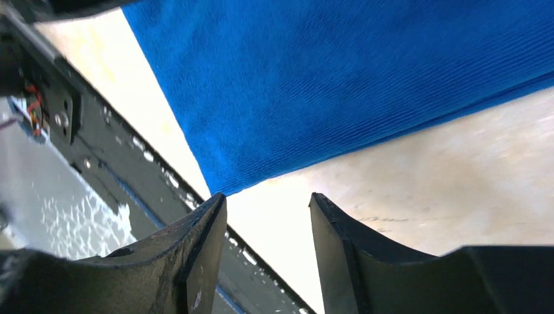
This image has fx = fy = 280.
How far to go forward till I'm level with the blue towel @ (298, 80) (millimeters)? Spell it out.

fifty-one millimetres

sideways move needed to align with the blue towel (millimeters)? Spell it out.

sixteen millimetres right

